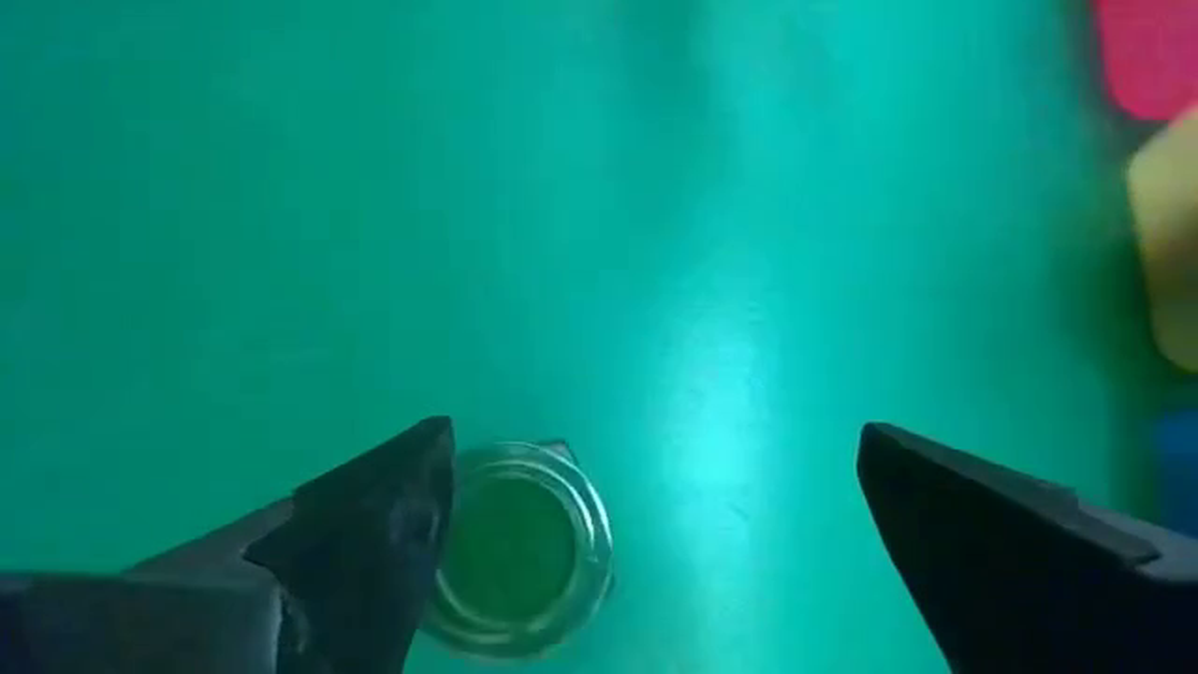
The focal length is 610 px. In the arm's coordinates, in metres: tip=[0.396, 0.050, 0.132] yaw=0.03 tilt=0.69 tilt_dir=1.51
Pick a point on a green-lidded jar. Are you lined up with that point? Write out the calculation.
Green-lidded jar: pixel (526, 560)
Going straight down, the gripper lands at: (612, 497)
Offset right in the image ≈ -0.026 m
Offset up in the image ≈ -0.020 m
Image right, in the arm's axes = (cos(yaw), sin(yaw)) = (cos(0.03), sin(0.03)) = (1.000, 0.030)
Image up, in the arm's axes = (-sin(yaw), cos(yaw)) = (-0.030, 1.000)
Move = offset right * image right + offset up * image up = -0.026 * (1.000, 0.030) + (-0.020) * (-0.030, 1.000) = (-0.025, -0.021) m
New position = tip + move = (0.396, 0.050) + (-0.025, -0.021) = (0.371, 0.029) m
Distance to move = sqrt((-0.025)^2 + (-0.021)^2) = 0.033 m
Lined up (within 0.02 m)? 0.033 >= 0.02, so no
